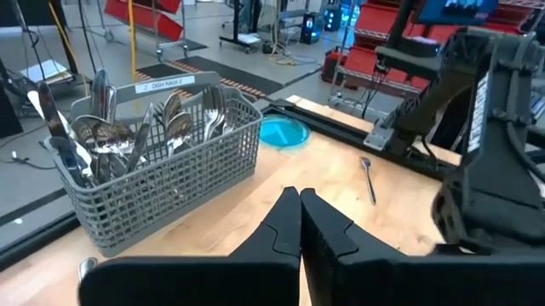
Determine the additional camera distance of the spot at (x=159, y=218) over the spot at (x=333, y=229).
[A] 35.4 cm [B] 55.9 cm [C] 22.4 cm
A
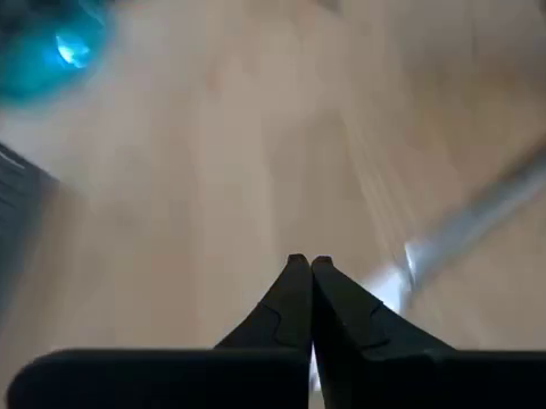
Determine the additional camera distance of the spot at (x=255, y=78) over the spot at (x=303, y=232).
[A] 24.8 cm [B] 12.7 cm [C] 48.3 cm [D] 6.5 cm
D
